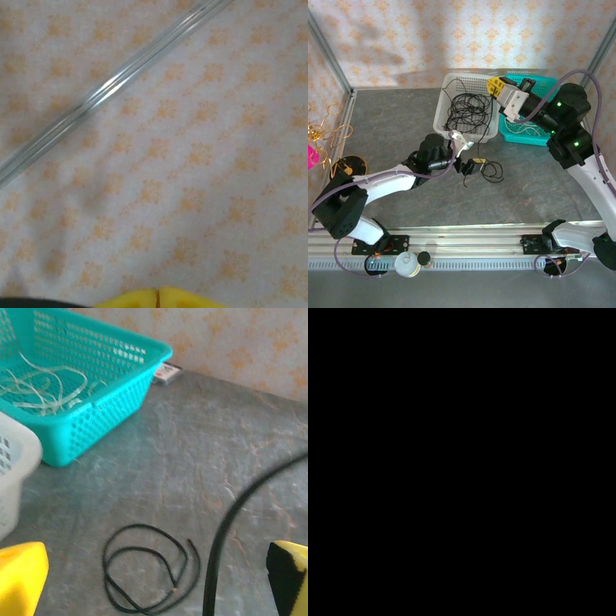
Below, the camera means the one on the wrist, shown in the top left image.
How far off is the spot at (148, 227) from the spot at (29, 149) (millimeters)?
386 millimeters
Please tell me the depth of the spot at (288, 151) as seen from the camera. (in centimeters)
63.4 centimeters
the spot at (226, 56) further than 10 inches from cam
yes
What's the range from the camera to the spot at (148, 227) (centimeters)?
69.6 centimeters
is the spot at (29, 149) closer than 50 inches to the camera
yes
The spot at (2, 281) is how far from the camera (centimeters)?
79.9 centimeters
